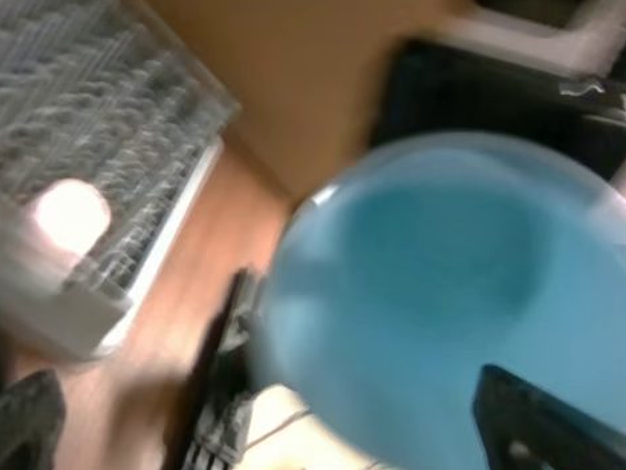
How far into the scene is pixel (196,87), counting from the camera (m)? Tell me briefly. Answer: The camera is separated from pixel (196,87) by 0.729 meters.
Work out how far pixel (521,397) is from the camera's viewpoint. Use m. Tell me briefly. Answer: The range from the camera to pixel (521,397) is 0.082 meters.
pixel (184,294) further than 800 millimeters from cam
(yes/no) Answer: No.
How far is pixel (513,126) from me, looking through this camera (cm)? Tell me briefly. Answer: Pixel (513,126) sits 17.2 centimeters from the camera.
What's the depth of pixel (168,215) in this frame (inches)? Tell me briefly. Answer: The camera is separated from pixel (168,215) by 22.5 inches.
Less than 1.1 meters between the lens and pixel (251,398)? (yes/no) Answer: Yes.
